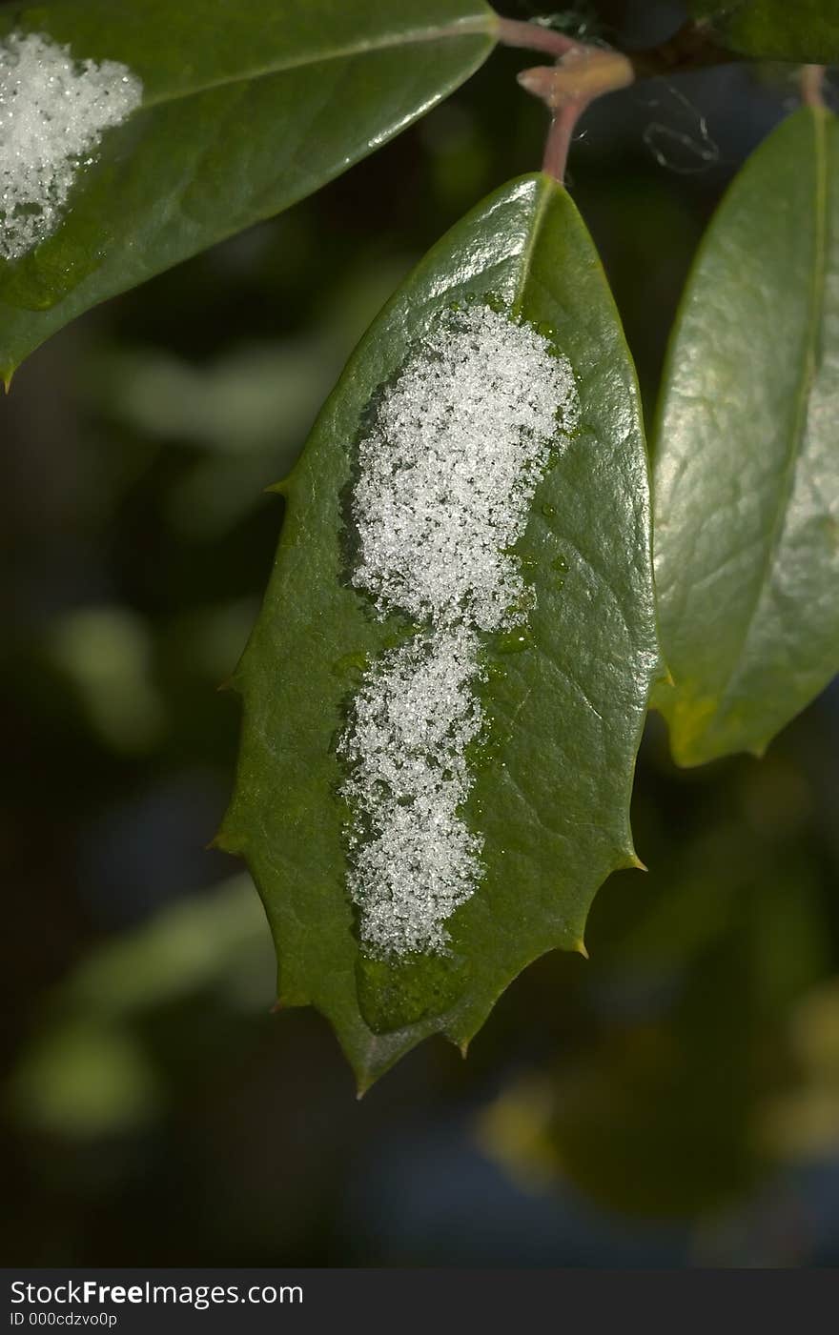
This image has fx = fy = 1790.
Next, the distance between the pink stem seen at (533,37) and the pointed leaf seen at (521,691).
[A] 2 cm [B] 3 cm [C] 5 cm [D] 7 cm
C

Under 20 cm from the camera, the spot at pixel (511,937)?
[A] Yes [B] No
A

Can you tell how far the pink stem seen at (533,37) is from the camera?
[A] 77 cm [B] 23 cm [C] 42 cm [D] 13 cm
D

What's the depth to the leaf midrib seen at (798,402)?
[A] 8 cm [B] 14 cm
B

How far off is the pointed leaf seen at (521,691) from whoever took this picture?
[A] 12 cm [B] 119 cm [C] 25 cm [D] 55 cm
A

